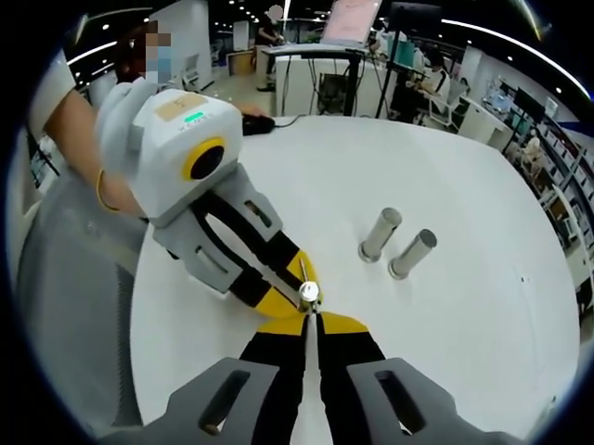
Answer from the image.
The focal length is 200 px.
point [292, 160] camera depth	0.295 metres
deeper object, point [357, 191] vs point [319, 246]	point [357, 191]
Euclidean point [377, 91]–point [414, 329]	1.982 metres
